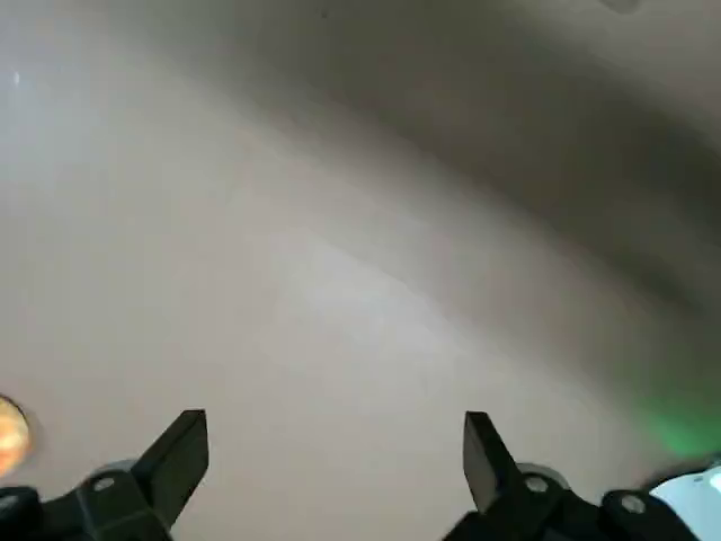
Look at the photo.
Query: Checking: how far is the spot at pixel column 497, row 63 from my camera right now? Report lengths in centimeters. Answer in JSON.
Result: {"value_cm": 41}
Query: Checking: how far is the spot at pixel column 229, row 295 from my camera right now? Report lengths in centimeters. Answer in JSON.
Result: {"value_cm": 46}
Query: Checking: how far is the spot at pixel column 167, row 413 from my camera right now? Report lengths in centimeters. Answer in JSON.
Result: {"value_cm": 50}
Query: Checking: how far is the spot at pixel column 666, row 358 from my camera right now? Report lengths in centimeters. Answer in JSON.
Result: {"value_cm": 53}
